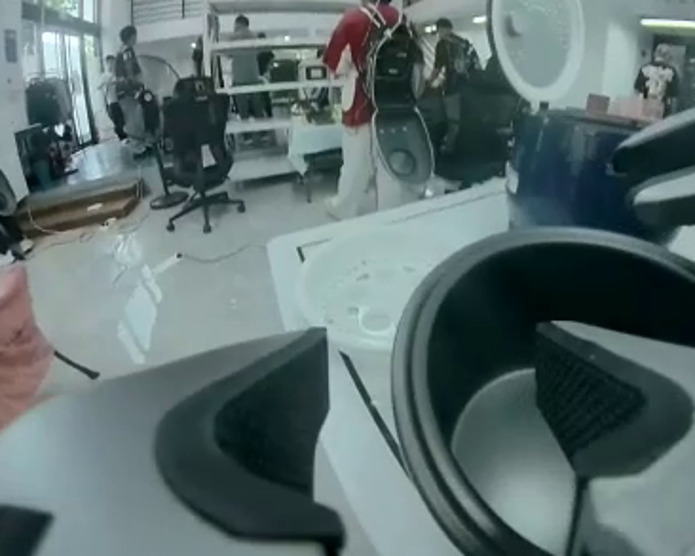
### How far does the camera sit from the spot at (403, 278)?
41.1 cm

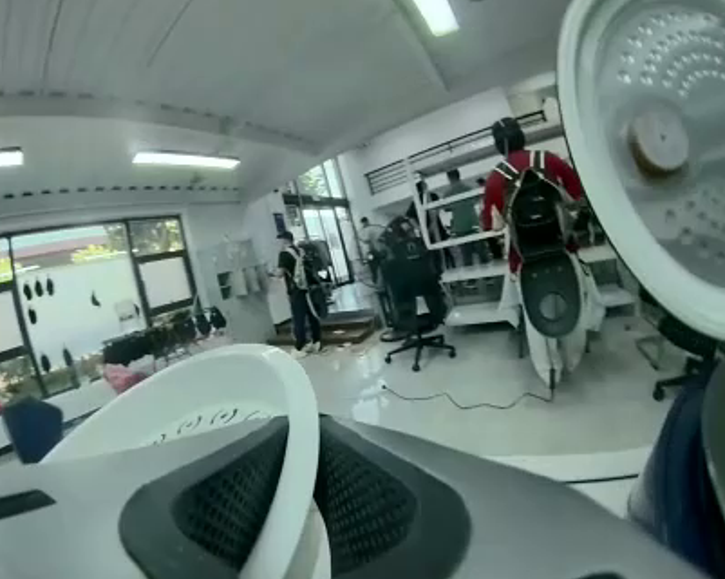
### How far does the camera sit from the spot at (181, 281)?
368.8 cm

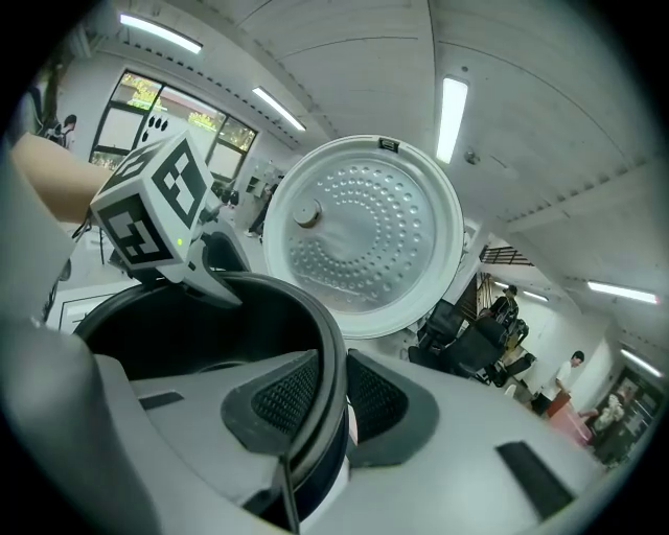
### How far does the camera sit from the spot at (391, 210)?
18.1 cm

